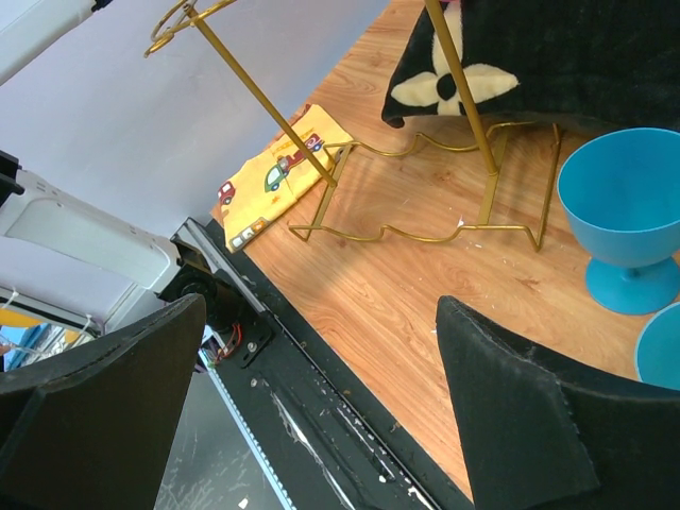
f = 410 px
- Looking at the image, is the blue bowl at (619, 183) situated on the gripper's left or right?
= right
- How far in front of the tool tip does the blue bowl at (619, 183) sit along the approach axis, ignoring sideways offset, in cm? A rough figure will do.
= 16
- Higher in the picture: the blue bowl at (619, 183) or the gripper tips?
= the blue bowl at (619, 183)
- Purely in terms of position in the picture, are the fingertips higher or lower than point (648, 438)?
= higher
